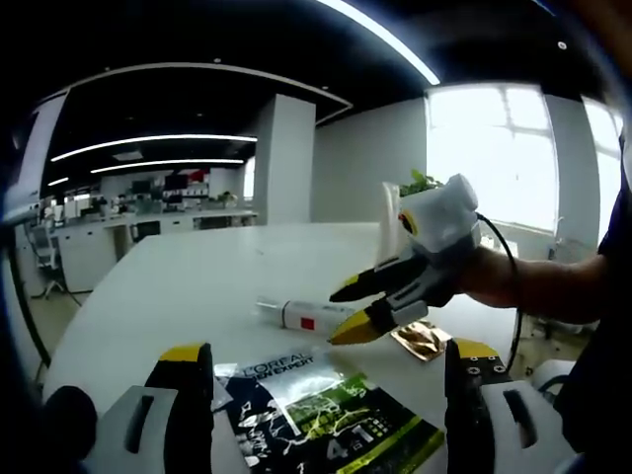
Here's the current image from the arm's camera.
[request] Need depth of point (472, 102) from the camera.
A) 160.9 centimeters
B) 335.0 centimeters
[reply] A) 160.9 centimeters
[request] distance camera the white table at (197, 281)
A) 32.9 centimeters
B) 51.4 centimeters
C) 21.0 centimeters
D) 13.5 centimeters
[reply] A) 32.9 centimeters
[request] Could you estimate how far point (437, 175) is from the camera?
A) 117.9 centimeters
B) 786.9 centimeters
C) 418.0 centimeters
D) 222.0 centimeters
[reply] D) 222.0 centimeters
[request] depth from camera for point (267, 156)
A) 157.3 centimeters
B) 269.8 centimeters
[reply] B) 269.8 centimeters
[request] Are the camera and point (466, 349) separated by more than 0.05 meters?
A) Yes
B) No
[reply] A) Yes
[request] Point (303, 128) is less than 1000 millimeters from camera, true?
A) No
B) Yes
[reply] A) No
